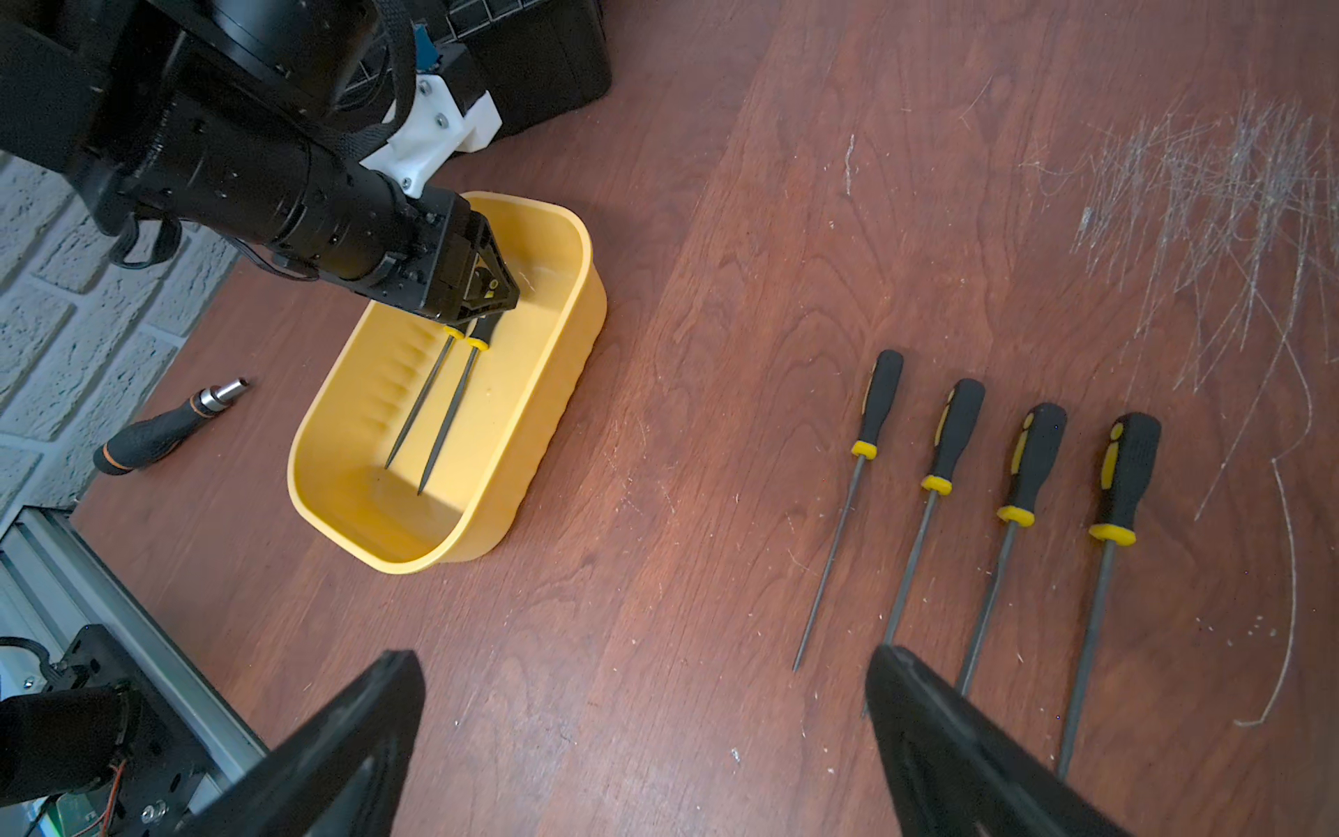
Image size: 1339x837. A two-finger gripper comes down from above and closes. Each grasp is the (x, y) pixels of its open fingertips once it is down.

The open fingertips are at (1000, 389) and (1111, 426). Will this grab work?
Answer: No

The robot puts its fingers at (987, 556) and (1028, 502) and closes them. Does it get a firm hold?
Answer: No

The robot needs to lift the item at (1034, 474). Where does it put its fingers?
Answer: [[967, 520], [1043, 554]]

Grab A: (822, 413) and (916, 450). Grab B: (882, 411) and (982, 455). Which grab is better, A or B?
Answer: A

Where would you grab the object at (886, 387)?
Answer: [[824, 426], [912, 447]]

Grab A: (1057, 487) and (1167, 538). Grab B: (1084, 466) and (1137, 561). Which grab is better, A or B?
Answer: A

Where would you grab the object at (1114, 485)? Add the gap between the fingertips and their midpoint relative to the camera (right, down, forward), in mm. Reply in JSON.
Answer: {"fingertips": [[1065, 511], [1154, 542]], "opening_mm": 35, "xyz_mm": [227, 52, 230]}

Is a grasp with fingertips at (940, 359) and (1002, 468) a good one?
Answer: No

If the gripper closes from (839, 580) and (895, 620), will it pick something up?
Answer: No

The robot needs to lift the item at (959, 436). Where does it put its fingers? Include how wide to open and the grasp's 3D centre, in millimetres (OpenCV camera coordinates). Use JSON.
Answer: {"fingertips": [[909, 438], [982, 464]], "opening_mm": 36, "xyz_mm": [166, 20, 261]}

